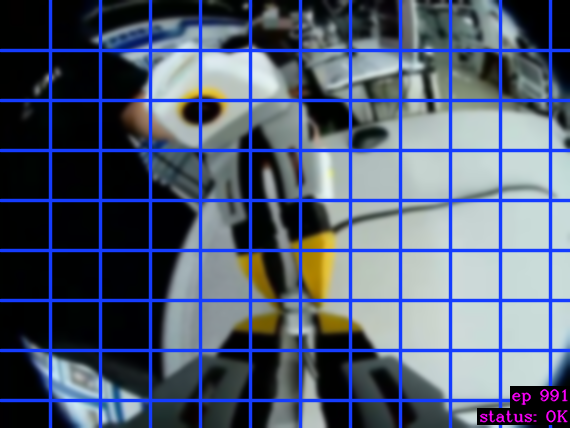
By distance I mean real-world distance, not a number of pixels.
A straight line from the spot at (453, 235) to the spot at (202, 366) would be 0.317 meters long.
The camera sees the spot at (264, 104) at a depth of 0.097 meters.
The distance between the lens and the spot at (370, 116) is 1.483 meters.
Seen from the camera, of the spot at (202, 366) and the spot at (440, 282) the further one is the spot at (440, 282).
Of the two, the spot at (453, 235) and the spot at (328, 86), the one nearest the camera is the spot at (453, 235).
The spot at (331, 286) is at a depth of 0.258 meters.
